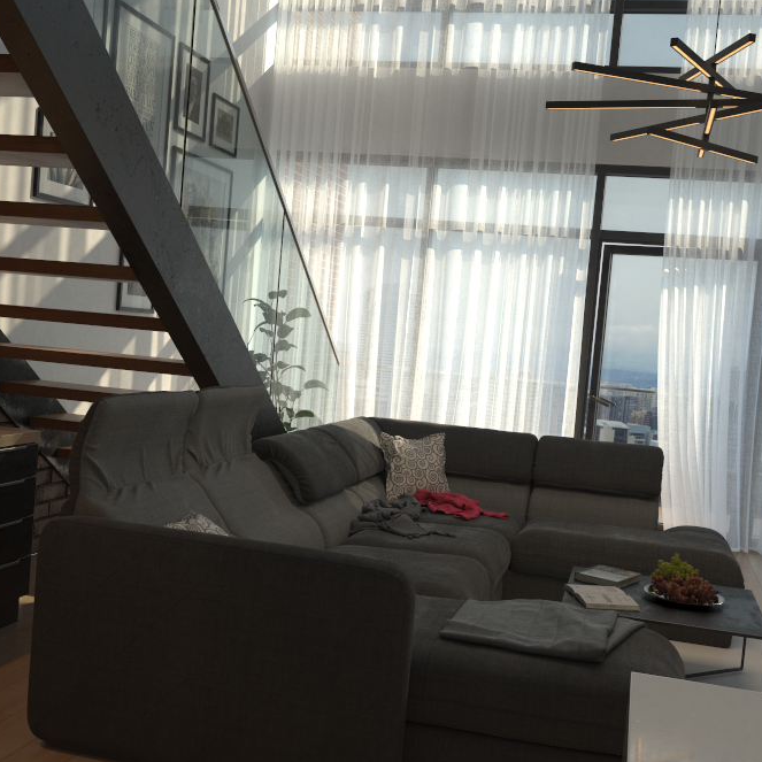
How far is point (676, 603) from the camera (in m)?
3.76
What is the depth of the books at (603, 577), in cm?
399.9
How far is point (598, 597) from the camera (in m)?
3.67
